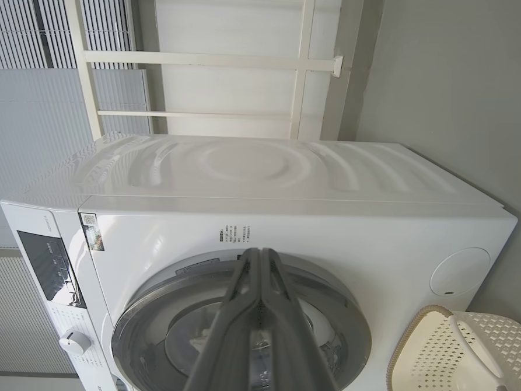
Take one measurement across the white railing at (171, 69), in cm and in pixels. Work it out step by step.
Actual size ≈ 91.7 cm
Endpoints: (78, 69), (340, 69)
Size in the image = 340 - 78 = 262 px
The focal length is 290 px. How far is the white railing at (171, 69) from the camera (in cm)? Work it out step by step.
Depth = focal length * actual size / size in the image = 290 * 91.7 / 262 = 101.5 cm
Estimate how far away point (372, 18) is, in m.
0.910
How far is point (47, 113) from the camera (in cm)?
113.3
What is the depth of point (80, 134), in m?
1.172
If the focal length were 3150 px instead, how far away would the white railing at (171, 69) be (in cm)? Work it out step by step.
Depth = focal length * actual size / size in the image = 3150 * 91.7 / 262 = 1102.5 cm
